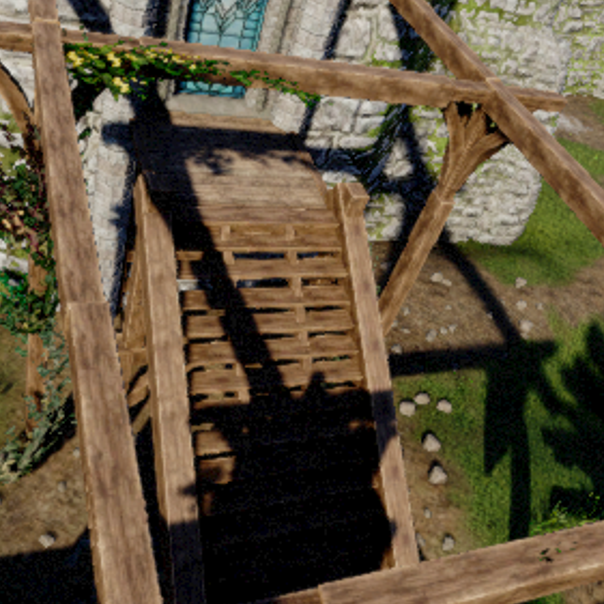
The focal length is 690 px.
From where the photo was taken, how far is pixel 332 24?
1108 cm

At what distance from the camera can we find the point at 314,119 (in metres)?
13.0

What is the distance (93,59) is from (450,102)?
15.4 feet

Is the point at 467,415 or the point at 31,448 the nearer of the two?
the point at 31,448

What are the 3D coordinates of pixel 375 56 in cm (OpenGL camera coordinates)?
(135, 448, -1244)

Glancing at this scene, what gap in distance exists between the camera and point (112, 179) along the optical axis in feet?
39.1

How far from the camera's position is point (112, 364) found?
13.9ft

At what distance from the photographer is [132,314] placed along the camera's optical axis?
10571 millimetres

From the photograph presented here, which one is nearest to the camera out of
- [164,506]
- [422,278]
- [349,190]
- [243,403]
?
[164,506]

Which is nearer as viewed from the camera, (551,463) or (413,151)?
(551,463)

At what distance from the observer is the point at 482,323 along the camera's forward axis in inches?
662

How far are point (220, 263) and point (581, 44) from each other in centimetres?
2409

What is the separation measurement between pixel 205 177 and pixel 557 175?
5.20m

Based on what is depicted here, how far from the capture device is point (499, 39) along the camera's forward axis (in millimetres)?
16656

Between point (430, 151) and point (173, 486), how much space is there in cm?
1234

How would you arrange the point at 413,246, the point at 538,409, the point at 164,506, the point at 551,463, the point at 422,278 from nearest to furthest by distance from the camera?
the point at 164,506 < the point at 413,246 < the point at 551,463 < the point at 538,409 < the point at 422,278

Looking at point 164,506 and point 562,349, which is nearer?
point 164,506

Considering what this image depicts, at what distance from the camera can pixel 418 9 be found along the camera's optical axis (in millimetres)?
10806

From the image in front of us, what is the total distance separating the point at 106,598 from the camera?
327 centimetres

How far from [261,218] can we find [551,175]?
408cm

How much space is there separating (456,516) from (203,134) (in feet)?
25.9

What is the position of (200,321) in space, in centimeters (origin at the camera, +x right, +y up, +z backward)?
(-137, -25, -946)

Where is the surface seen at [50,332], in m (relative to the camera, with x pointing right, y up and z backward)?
(-3.50, -0.41, -9.69)
